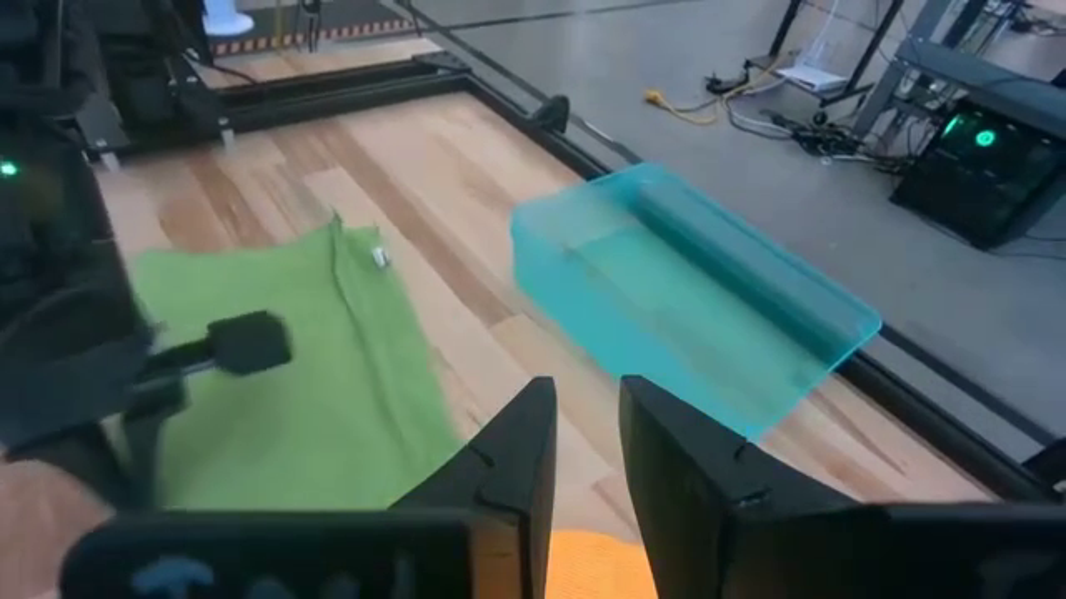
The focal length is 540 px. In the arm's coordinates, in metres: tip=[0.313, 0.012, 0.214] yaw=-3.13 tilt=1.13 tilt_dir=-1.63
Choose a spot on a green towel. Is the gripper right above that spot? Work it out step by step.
Green towel: at (312, 435)
Spot straight below the gripper: below the picture
Gap right in the picture ≈ -0.119 m
Gap up in the picture ≈ 0.118 m
Picture right, in the arm's axes = (cos(yaw), sin(yaw)) = (cos(-3.13), sin(-3.13)) = (-1.000, -0.012)
Picture up, in the arm's axes = (-sin(yaw), cos(yaw)) = (0.012, -1.000)
Move = gap right · picture right + gap up · picture up = -0.119 · (-1.000, -0.012) + 0.118 · (0.012, -1.000) = (0.120, -0.117) m
Target = tip + move = (0.313, 0.012) + (0.120, -0.117) = (0.433, -0.105) m
Length of the move = √(0.120² + (-0.117)²) = 0.168 m
Lined up (within 0.02 m)? 0.168 ≥ 0.02, so no
